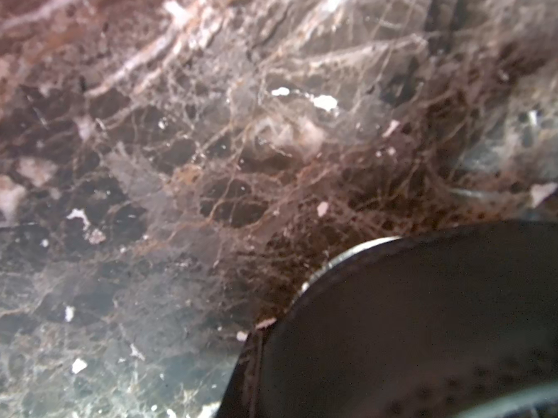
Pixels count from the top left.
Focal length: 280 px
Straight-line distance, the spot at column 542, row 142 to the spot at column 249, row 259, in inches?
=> The distance from the spot at column 542, row 142 to the spot at column 249, row 259 is 3.3 inches.
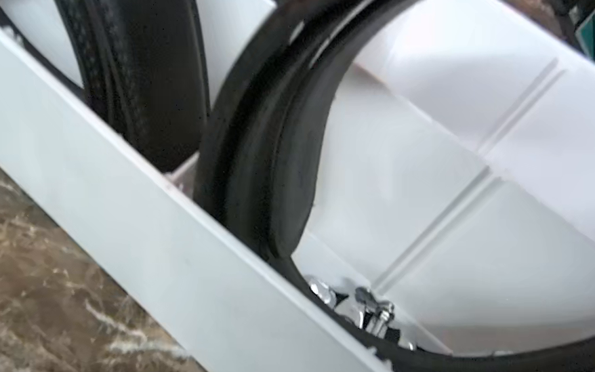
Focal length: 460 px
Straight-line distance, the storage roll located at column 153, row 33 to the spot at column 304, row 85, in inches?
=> The distance from the storage roll located at column 153, row 33 to the spot at column 304, row 85 is 1.9 inches.
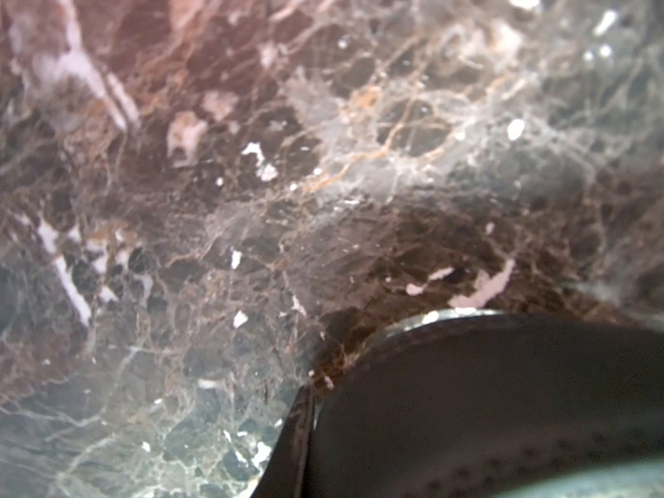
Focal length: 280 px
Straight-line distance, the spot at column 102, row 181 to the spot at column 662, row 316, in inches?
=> The distance from the spot at column 102, row 181 to the spot at column 662, row 316 is 6.5 inches.
